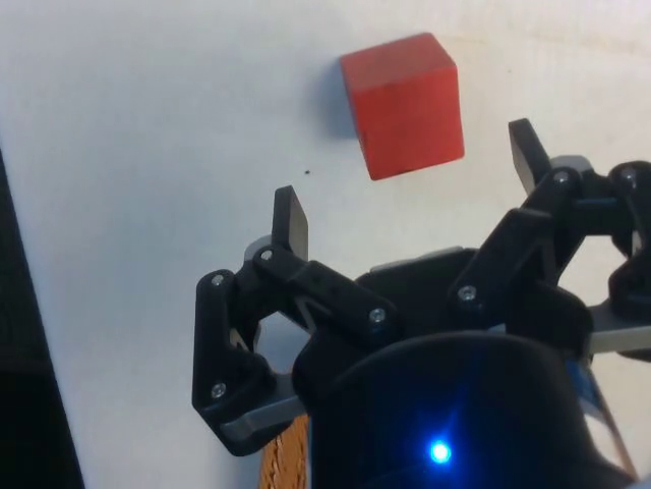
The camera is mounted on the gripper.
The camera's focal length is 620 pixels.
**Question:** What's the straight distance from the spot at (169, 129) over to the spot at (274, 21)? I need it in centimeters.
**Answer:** 8.2

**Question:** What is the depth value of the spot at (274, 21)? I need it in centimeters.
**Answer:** 31.2

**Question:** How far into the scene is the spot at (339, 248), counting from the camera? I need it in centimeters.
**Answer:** 39.2

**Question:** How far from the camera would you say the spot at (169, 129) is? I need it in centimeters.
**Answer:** 34.2

